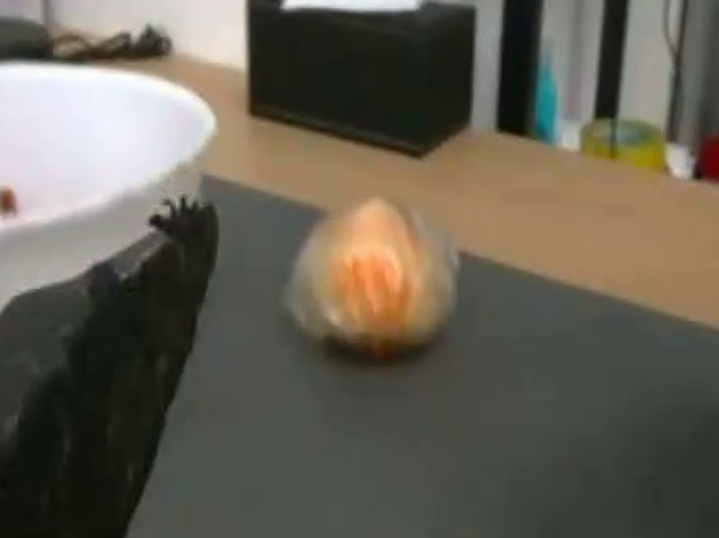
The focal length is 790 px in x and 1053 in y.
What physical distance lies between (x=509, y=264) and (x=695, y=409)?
176mm

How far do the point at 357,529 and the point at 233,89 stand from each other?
0.603m

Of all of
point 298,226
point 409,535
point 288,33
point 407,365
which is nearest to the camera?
point 409,535

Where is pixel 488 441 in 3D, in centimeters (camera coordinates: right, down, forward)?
(6.6, 6.5, 39.3)

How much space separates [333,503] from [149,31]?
734mm

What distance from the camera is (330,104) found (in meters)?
0.775

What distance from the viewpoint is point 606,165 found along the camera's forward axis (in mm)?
734

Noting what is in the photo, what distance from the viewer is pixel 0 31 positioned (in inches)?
36.71

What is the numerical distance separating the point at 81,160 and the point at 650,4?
4.845ft

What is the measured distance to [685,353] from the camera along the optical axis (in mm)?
456

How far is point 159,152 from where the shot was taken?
51.7 cm

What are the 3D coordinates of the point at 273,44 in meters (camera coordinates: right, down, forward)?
(-0.081, -0.166, 0.787)

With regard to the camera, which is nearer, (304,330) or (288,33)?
(304,330)

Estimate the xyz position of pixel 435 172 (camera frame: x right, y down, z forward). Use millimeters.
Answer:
(70, -66, 704)

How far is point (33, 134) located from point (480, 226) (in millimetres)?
315

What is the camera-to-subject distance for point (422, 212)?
63.1cm

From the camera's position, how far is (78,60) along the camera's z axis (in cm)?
94.3

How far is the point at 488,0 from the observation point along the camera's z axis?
3.327 ft

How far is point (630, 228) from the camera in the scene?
0.608 m

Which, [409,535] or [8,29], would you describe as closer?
[409,535]

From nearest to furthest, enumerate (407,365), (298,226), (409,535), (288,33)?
(409,535)
(407,365)
(298,226)
(288,33)

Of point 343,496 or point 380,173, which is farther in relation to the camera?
point 380,173

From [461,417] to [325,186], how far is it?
0.298 metres
